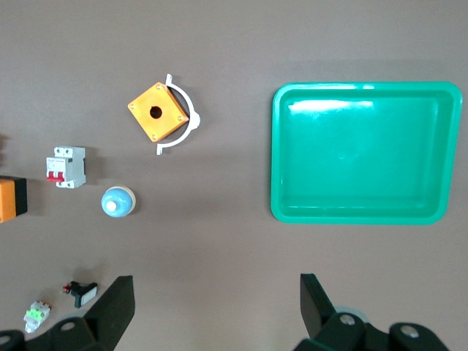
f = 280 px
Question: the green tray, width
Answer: ~13.0 inches.

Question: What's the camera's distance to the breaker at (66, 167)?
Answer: ~20.2 inches.

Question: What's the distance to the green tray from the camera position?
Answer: ~21.3 inches.

